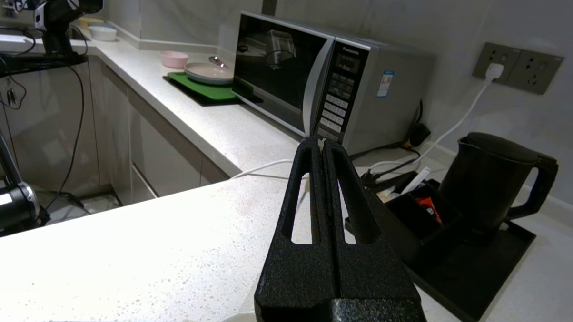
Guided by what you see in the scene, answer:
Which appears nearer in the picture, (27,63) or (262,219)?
(262,219)

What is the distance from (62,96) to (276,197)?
127.3 cm

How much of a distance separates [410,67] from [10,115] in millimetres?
1504

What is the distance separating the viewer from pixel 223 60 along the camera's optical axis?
1.60 m

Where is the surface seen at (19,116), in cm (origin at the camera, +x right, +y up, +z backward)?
(-108.9, 18.1, -129.3)

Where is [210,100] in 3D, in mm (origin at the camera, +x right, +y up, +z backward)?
(-237, 192, -985)

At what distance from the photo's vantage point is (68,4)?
999mm

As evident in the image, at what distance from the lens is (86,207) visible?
1.56m

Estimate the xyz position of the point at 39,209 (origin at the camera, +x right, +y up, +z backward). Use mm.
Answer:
(-814, -159, -1040)

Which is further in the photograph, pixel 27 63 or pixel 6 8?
pixel 6 8

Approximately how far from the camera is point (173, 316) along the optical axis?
35.4cm

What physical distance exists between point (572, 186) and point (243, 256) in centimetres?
79.6

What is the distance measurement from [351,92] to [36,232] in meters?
0.60

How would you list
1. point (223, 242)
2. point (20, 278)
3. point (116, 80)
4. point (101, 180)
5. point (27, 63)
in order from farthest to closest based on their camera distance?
1. point (101, 180)
2. point (116, 80)
3. point (27, 63)
4. point (223, 242)
5. point (20, 278)

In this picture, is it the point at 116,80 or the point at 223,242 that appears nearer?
the point at 223,242

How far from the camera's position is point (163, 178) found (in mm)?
1089

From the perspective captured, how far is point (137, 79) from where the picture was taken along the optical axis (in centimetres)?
107.1

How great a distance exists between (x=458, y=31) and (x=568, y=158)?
411 millimetres

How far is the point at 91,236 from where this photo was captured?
1.421ft

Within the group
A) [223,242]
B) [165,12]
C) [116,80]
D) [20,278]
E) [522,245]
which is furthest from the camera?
[165,12]

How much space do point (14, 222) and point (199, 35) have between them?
1081mm

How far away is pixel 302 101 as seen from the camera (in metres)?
0.79

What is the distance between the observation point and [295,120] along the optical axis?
826mm
